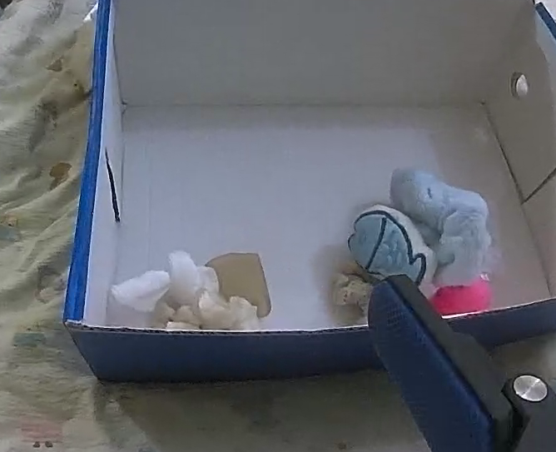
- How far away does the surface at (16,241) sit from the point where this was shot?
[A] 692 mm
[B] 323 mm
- B
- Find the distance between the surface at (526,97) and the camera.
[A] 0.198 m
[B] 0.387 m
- B
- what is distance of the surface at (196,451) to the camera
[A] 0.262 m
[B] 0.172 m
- A
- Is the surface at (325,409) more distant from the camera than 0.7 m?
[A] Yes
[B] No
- B
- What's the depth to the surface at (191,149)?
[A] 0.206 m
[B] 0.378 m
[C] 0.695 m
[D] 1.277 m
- B
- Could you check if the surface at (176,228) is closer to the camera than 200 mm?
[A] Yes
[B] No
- B
